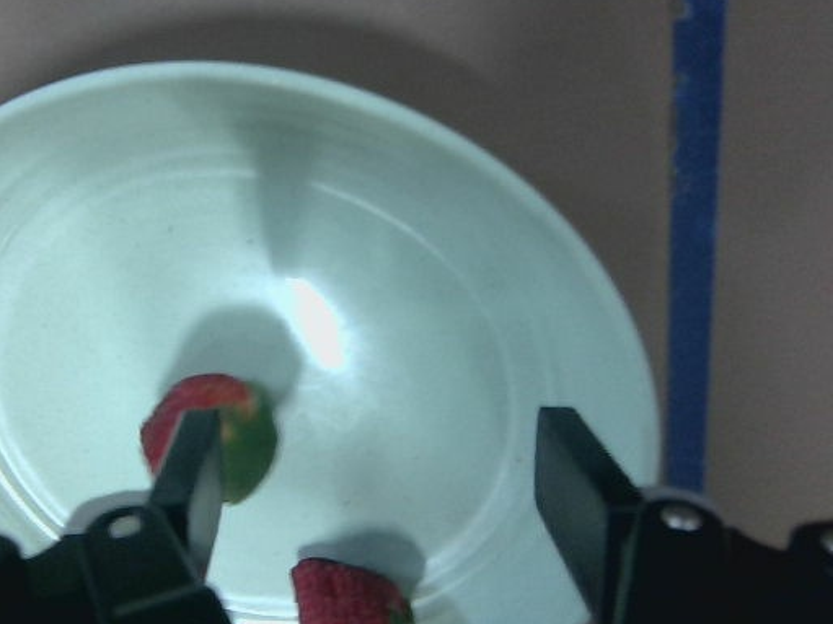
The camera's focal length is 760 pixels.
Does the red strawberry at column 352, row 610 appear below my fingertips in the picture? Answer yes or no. Yes.
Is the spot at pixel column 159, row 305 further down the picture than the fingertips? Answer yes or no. No.
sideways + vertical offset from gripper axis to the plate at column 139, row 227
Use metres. 0.056 metres left, 0.041 metres up.
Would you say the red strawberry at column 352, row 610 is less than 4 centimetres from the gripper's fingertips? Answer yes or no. No.
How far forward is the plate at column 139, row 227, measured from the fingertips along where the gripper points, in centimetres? Approximately 3.0 centimetres.
